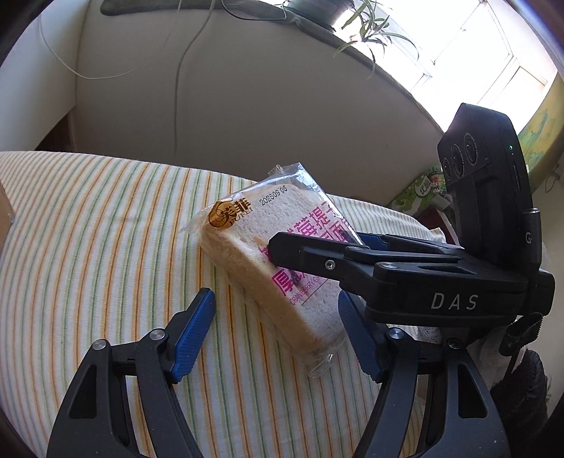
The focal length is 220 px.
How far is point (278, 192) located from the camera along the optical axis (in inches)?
5.39

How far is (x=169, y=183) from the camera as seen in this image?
0.154 meters

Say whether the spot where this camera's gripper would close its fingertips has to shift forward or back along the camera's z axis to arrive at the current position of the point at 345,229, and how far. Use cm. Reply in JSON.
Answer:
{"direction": "forward", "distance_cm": 2.2}

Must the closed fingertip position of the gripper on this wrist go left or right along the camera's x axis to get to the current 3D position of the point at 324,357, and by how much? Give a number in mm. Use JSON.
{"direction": "right", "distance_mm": 29}

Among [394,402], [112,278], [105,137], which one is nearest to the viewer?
[394,402]

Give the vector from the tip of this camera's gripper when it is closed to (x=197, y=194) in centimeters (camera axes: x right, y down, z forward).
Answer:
(-6.3, -6.6, 3.1)

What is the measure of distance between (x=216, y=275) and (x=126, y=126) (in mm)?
513

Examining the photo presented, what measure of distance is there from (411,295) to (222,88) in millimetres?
495

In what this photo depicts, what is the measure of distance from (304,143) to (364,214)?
379 mm

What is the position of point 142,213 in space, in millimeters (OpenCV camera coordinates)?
(-95, -15, 131)

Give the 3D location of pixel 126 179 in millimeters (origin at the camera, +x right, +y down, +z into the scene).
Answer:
(-120, -43, 137)

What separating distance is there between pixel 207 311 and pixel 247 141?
0.496m

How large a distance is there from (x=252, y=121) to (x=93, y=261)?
0.474m

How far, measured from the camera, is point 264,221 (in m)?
0.125

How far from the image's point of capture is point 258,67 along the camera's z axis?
0.358 m

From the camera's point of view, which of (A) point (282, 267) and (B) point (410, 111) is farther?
(B) point (410, 111)

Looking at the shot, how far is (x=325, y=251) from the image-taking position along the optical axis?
0.099 m

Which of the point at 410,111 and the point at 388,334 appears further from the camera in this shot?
the point at 410,111

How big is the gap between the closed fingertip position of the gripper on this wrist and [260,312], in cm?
2.0

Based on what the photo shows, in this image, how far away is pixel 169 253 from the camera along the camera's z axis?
0.127 meters

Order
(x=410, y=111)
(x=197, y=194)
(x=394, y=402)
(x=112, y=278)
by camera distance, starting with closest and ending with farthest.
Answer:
(x=394, y=402), (x=112, y=278), (x=197, y=194), (x=410, y=111)

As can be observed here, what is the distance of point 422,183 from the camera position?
0.725 meters

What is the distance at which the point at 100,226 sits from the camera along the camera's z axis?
11.0 centimetres

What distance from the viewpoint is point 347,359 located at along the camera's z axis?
14.0 centimetres

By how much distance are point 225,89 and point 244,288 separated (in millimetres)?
442

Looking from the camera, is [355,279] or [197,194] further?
[197,194]

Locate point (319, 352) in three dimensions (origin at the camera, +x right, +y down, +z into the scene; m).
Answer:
(0.025, 0.071, 0.115)
